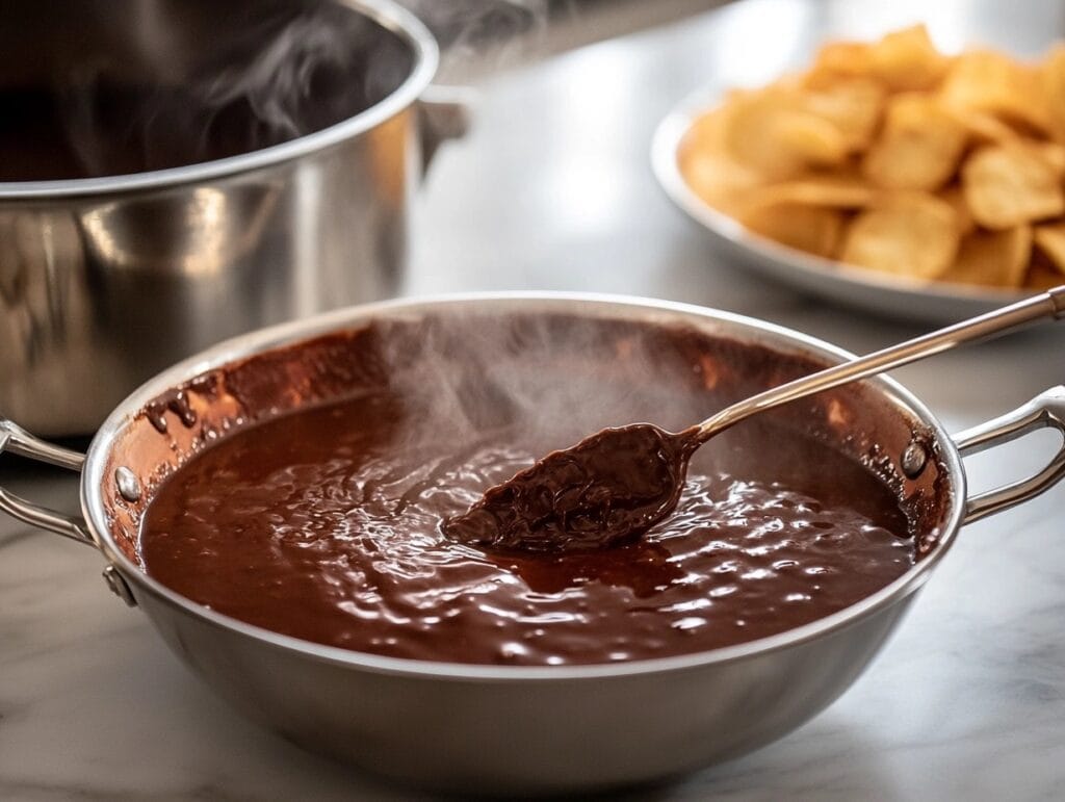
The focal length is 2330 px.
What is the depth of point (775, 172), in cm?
99.0
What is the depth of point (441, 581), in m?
0.68
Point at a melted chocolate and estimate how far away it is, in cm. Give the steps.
Pixel: (458, 440)
Opposite edges: (154, 493), (927, 503)
Size in the image = √((927 - 154)² + (503 - 493)²) = 773 px
True size ≈ 23.9 cm
Distance = focal length × true size / size in the image = 2330 × 23.9 / 773 = 72.0 cm
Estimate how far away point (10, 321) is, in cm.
77.9
